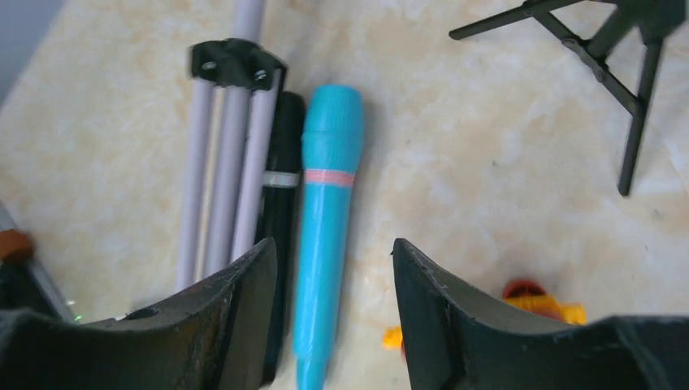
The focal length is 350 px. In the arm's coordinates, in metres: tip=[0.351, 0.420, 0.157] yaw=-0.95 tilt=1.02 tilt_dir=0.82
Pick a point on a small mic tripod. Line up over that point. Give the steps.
Small mic tripod: at (652, 19)
Where the gripper would land: (390, 243)
Error right in the image: about 0.136 m
Error up in the image: about 0.099 m
Image right, in the arm's axes = (cos(yaw), sin(yaw)) = (cos(-0.95), sin(-0.95)) = (0.582, -0.813)
Image up, in the arm's axes = (-sin(yaw), cos(yaw)) = (0.813, 0.582)
Move = error right * image right + error up * image up = 0.136 * (0.582, -0.813) + 0.099 * (0.813, 0.582) = (0.160, -0.053) m
Goal = tip + move = (0.351, 0.420) + (0.160, -0.053) = (0.511, 0.367) m
Length of the move = sqrt(0.160^2 + (-0.053)^2) = 0.169 m
Lined up to begin with (within 0.02 m)? 0.169 >= 0.02, so no
